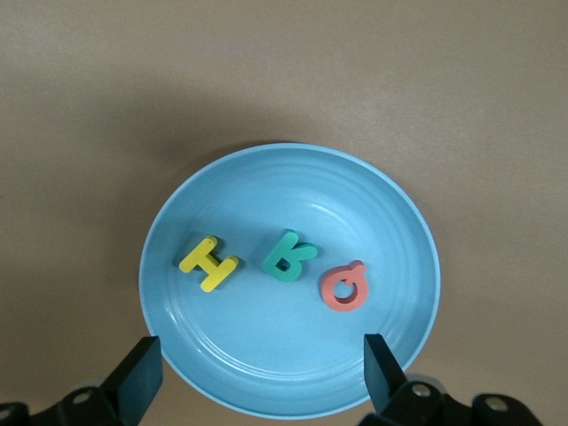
| the blue plate at (259, 343) relative to gripper | left: 0.008 m, down: 0.047 m, forward: 0.087 m |
